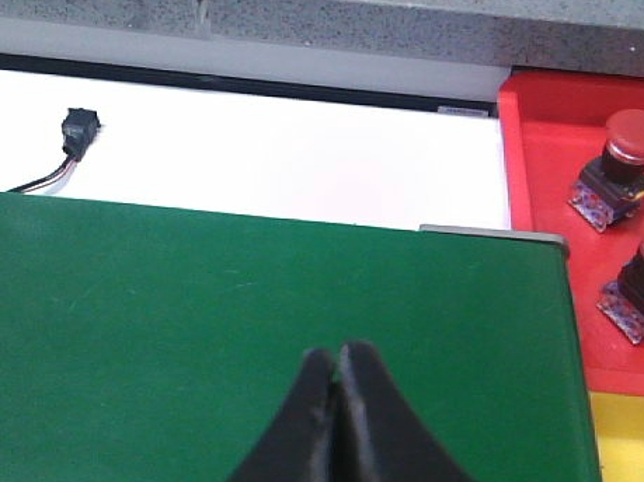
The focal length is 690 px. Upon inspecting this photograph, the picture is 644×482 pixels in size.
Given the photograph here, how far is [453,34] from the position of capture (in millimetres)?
457

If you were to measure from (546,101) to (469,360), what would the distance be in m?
0.259

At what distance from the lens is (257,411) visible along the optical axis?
29.9 cm

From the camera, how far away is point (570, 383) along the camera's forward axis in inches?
12.30

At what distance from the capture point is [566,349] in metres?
0.323

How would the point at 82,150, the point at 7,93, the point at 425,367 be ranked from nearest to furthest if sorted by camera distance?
the point at 425,367
the point at 82,150
the point at 7,93

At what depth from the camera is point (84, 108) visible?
0.496 meters

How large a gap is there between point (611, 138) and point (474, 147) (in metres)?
0.112

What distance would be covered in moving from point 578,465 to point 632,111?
223mm

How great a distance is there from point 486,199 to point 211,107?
0.702 feet

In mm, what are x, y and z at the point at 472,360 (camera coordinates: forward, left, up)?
(317, -68, -54)

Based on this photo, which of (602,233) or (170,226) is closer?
(170,226)

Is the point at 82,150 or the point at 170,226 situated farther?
the point at 82,150

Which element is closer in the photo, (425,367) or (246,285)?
(425,367)

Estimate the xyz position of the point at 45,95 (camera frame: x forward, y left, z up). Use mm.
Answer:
(518, 206, 109)

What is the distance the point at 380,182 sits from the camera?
0.476 meters

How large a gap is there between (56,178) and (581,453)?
357 mm

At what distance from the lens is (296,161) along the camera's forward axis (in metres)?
0.485

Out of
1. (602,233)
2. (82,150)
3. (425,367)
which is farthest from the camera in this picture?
(82,150)

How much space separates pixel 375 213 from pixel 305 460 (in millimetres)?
382

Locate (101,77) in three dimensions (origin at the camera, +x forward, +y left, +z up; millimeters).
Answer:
(533, 170, 126)

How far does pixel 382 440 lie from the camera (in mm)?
85

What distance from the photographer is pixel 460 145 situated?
502 mm
